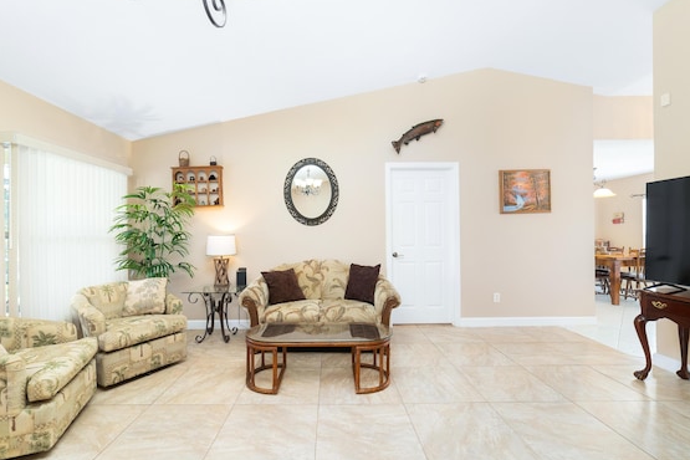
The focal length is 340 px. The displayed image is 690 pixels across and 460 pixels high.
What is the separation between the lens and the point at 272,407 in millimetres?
2397

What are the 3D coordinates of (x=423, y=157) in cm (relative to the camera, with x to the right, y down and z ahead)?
(100, -94, 445)

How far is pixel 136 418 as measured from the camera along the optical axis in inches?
88.0

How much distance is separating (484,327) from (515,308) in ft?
1.58

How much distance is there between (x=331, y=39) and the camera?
3.12 metres

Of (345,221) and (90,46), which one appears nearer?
(90,46)

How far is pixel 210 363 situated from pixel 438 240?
10.0 feet

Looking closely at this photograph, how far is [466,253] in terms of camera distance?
4449mm

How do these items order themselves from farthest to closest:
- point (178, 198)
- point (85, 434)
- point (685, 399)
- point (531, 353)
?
point (178, 198) > point (531, 353) > point (685, 399) > point (85, 434)

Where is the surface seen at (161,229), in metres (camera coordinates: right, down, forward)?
(-2.31, -0.01, 4.22)

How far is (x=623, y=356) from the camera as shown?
337 centimetres

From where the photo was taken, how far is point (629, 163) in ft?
22.0

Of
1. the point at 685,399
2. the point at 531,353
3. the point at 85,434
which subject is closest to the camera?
the point at 85,434

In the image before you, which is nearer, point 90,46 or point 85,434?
point 85,434

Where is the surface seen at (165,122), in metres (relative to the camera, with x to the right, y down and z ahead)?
(-2.15, -1.29, 4.04)

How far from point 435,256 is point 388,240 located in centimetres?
68

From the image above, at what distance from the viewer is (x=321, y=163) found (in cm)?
440

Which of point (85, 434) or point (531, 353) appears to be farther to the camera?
point (531, 353)

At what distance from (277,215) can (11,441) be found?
3074mm

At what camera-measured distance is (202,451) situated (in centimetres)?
189

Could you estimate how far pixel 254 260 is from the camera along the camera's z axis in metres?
4.38

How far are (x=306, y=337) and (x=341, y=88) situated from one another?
9.81ft

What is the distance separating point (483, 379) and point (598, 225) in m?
8.64
